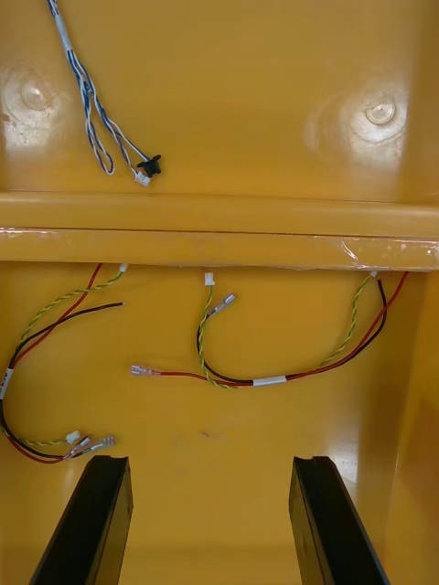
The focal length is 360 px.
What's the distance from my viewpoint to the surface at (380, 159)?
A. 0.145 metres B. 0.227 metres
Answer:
B.
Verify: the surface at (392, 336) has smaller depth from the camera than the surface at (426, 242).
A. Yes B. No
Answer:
B.
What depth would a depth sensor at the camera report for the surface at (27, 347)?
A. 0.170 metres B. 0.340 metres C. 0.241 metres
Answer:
C.
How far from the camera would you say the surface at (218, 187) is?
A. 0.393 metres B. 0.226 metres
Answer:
B.
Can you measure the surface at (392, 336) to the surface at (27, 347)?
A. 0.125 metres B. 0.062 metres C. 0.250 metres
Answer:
C.
